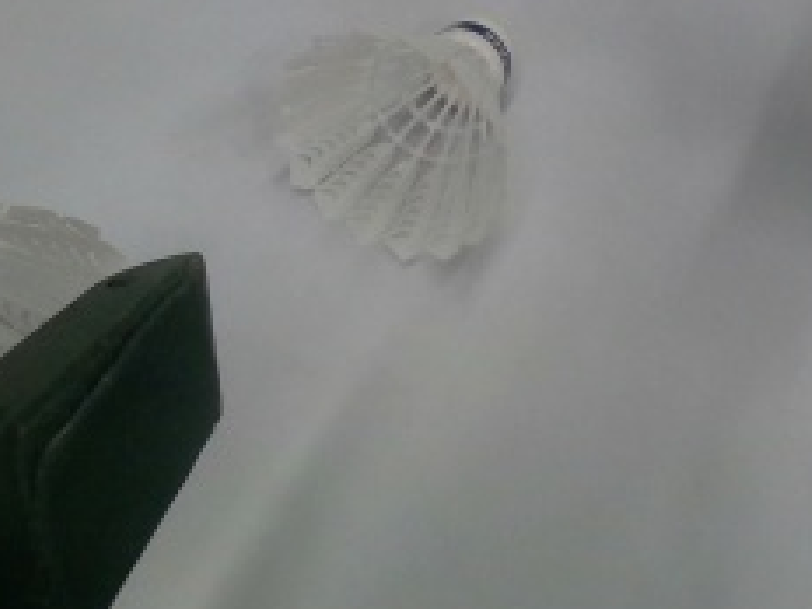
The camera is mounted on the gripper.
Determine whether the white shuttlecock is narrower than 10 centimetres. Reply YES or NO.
YES
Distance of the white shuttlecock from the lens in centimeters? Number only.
23.0
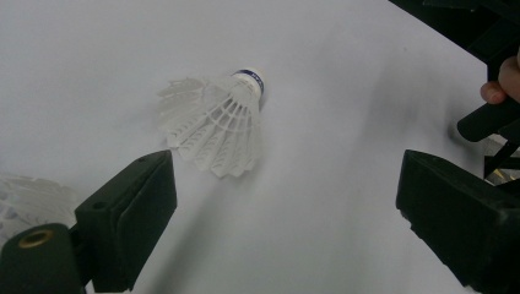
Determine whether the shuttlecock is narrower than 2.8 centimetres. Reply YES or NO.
NO
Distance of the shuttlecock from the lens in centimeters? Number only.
18.4
